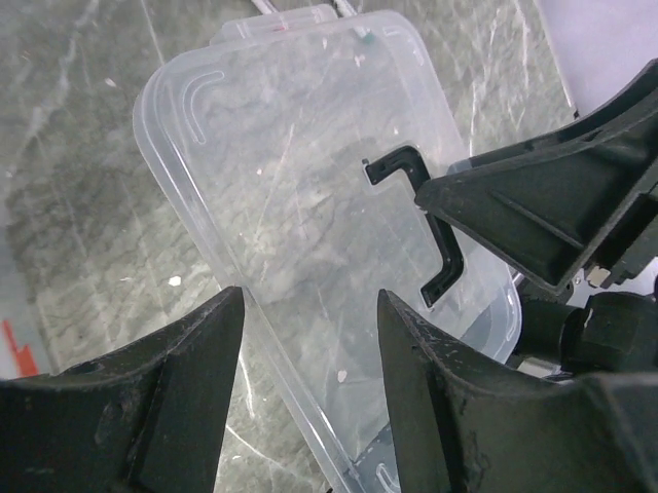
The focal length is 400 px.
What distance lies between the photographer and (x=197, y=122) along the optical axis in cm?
27.3

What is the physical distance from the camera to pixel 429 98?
0.374 m

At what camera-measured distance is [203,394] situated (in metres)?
0.100

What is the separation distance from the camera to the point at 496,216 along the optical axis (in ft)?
0.630

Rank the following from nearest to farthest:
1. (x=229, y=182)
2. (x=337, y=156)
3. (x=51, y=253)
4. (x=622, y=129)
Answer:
(x=622, y=129), (x=51, y=253), (x=229, y=182), (x=337, y=156)

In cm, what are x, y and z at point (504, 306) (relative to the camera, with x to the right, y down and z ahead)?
(19.1, 6.2, 43.5)

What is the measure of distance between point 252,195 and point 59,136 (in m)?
0.123

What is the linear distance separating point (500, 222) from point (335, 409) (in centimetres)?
22.5

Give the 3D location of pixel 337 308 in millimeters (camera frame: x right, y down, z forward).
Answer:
(8, 50, 337)

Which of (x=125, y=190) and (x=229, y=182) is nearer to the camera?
(x=125, y=190)

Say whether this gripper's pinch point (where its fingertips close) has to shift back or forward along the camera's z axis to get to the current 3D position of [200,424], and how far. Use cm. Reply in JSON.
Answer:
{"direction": "back", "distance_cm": 5.0}

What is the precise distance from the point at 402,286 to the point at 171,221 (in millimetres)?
207

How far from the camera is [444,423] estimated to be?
0.068 metres

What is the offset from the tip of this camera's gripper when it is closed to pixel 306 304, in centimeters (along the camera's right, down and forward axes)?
(-1.8, 2.5, 17.3)

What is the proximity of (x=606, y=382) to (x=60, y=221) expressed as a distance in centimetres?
27.5

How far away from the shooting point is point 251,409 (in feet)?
0.997

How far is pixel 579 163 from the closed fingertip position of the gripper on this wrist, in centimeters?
12.0

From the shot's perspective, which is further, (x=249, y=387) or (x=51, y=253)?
(x=249, y=387)

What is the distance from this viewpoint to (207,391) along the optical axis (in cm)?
10.4

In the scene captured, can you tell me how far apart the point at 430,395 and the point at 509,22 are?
0.473m

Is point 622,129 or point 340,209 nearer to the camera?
point 622,129

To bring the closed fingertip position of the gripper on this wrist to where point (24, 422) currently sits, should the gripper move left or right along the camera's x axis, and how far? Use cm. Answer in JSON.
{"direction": "left", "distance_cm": 3.6}

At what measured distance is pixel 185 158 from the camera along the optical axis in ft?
0.885

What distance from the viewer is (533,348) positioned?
1.337ft

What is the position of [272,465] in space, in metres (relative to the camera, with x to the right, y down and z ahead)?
(-0.044, 0.171, 0.316)

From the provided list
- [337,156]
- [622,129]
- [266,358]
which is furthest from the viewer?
[337,156]

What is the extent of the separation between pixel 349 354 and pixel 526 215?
8.18 inches
